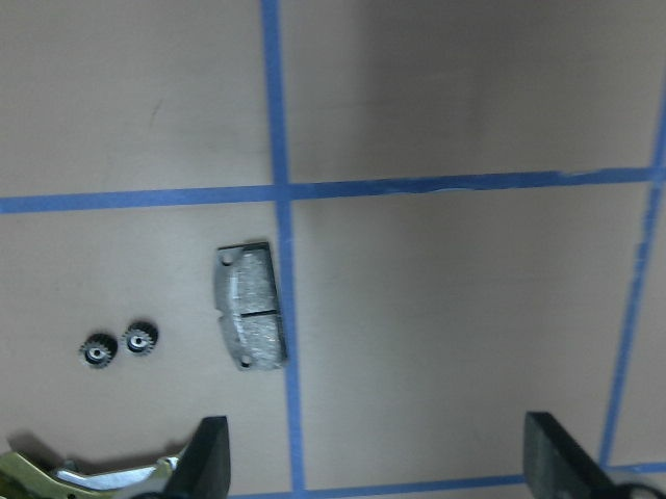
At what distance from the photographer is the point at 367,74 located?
0.280 metres

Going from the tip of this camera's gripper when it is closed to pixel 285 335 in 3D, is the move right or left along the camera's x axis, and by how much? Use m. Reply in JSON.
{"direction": "left", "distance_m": 0.047}

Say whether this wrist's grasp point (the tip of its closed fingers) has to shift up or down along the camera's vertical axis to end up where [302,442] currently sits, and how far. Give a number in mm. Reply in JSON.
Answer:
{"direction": "down", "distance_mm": 85}

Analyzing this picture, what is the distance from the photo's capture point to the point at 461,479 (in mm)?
380

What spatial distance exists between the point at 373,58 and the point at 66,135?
0.605ft

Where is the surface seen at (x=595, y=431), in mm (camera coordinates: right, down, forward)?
(201, 140, 373)

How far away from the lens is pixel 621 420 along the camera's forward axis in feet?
1.216

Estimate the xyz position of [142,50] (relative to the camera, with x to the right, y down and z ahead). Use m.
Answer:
(-0.108, -0.112, 0.269)

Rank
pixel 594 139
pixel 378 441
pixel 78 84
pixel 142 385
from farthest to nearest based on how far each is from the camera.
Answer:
pixel 378 441 → pixel 142 385 → pixel 594 139 → pixel 78 84

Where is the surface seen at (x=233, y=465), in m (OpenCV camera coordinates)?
(-0.077, 0.161, 0.363)

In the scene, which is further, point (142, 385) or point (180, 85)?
point (142, 385)

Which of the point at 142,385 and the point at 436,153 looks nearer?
the point at 436,153

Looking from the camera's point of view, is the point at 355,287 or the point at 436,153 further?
the point at 355,287

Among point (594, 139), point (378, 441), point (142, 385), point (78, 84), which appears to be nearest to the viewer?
point (78, 84)

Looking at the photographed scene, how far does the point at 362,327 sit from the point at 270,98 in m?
0.162

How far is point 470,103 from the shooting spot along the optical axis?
0.289 meters

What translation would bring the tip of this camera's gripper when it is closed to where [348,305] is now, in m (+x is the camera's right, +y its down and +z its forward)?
(-0.004, -0.021, 0.166)

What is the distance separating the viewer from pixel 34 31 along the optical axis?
10.36 inches

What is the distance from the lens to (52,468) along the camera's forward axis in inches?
13.90

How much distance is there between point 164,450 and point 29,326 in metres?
0.129

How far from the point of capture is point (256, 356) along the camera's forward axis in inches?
12.73

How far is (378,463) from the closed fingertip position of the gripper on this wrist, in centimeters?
23.6

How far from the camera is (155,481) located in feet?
1.120

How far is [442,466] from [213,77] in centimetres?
32.3

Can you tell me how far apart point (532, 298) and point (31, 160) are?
1.084 ft

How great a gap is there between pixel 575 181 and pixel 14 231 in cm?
35.4

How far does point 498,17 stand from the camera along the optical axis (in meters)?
0.274
